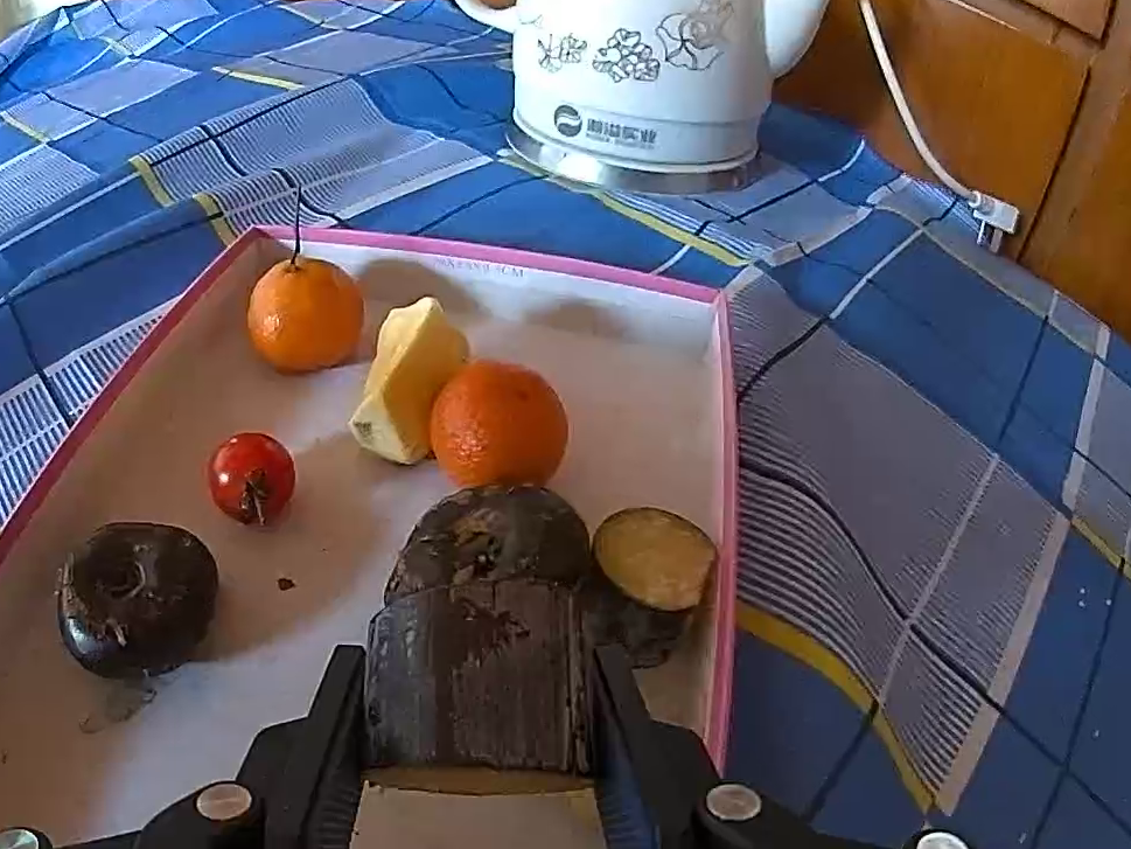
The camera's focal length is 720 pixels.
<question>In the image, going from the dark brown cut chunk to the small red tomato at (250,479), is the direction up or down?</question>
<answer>up</answer>
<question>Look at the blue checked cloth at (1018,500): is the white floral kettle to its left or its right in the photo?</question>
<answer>left</answer>
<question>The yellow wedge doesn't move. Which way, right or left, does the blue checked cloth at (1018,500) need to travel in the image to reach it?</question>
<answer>left</answer>
